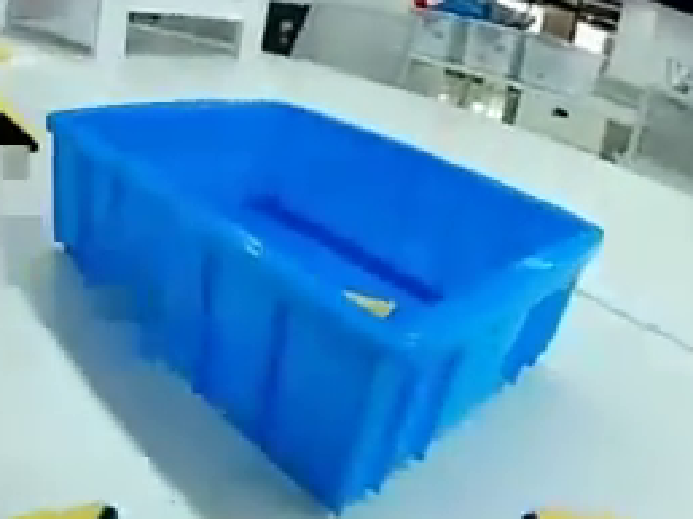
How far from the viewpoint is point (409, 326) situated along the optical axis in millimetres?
142

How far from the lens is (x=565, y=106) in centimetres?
215.9

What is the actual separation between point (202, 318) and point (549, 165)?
2.099 feet

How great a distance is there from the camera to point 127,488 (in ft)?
0.52

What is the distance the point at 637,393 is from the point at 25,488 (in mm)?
274

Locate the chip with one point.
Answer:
[366, 305]

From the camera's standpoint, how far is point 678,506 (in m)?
0.19

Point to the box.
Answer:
[318,270]

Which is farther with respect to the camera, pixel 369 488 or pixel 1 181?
pixel 1 181

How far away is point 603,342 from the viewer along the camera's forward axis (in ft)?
0.99

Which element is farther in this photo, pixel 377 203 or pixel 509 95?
pixel 509 95

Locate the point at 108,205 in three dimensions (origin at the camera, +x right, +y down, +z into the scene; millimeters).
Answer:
(-100, -22, 222)

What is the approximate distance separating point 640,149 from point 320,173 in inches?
81.46

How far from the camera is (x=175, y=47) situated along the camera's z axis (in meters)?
1.16

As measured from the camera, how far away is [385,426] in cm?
15.5

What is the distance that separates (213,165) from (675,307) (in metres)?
0.34

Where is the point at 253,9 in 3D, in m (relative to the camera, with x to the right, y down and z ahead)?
(-0.197, -0.535, 1.117)

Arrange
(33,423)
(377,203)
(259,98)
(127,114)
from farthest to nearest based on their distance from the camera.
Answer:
(259,98) > (377,203) > (127,114) > (33,423)

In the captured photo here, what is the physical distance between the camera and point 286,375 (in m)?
0.16
